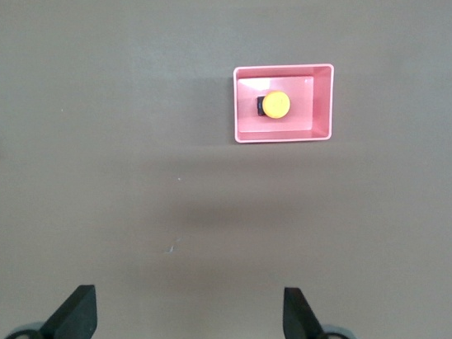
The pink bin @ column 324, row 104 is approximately 0.16 meters in width.
